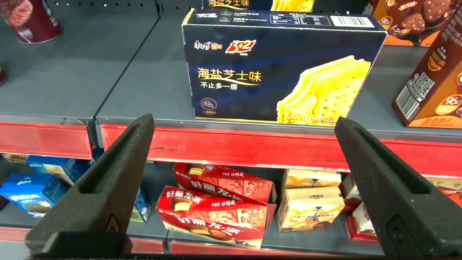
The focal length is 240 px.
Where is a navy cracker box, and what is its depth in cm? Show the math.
Position in the image: (279, 63)
Opposite edges: (188, 62), (368, 72)
Size in the image = √((368 - 188)² + (72 - 62)²) = 180 px
Actual size ≈ 15.1 cm
Distance = focal length × actual size / size in the image = 240 × 15.1 / 180 = 20.1 cm
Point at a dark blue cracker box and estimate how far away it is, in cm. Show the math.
Position in the image: (34, 191)
Opposite edges: (21, 207), (44, 174)
Size in the image = √((44 - 21)² + (207 - 174)²) = 40 px
Actual size ≈ 8.9 cm
Distance = focal length × actual size / size in the image = 240 × 8.9 / 40 = 53.4 cm
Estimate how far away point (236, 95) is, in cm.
22.3
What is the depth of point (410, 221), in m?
0.070
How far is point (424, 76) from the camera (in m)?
0.215
